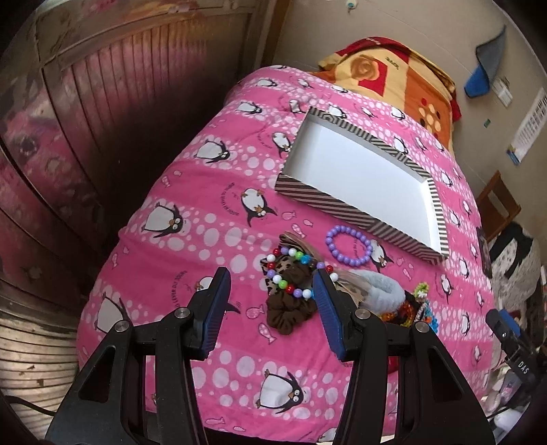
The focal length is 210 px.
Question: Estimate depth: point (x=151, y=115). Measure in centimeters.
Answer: Its depth is about 32.3 cm.

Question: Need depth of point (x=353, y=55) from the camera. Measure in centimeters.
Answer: About 51.9 cm.

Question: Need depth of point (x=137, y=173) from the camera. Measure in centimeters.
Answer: 36.0 cm.

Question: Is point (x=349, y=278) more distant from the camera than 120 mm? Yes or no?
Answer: yes

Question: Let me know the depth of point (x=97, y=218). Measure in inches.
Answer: It's roughly 10.7 in from the lens.

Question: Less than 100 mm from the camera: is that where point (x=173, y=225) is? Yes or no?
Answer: no

